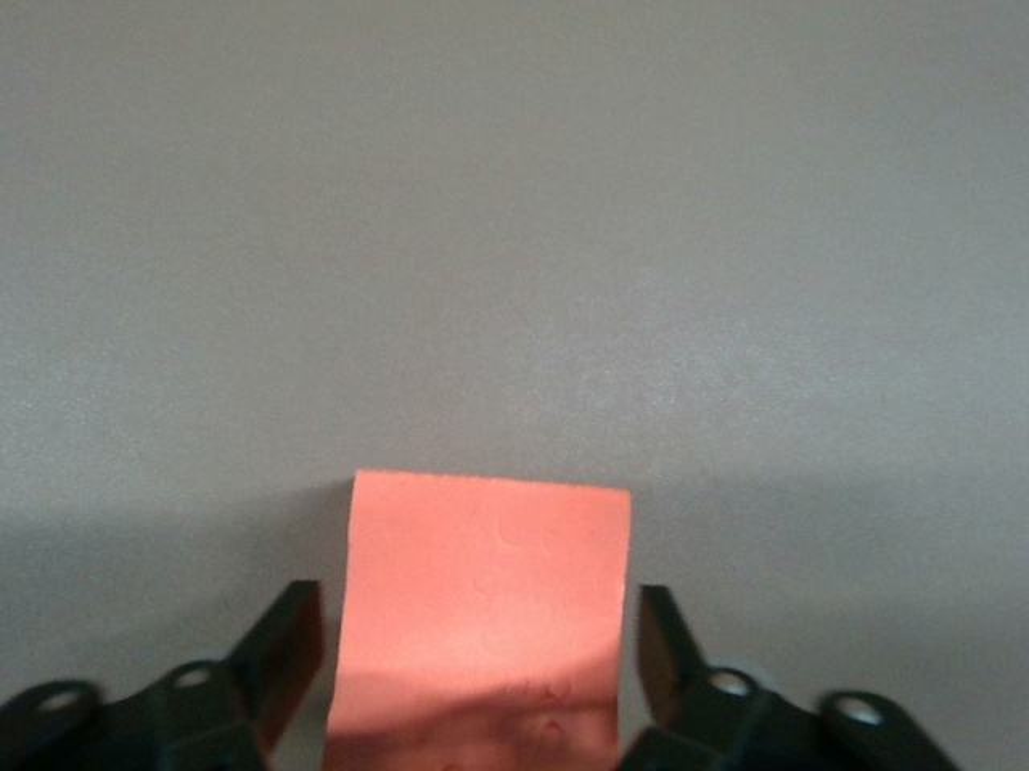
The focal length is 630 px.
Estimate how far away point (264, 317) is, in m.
0.180
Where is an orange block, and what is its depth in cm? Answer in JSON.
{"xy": [487, 582], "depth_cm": 12.4}
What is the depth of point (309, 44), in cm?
19.2
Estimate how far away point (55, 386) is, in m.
0.168
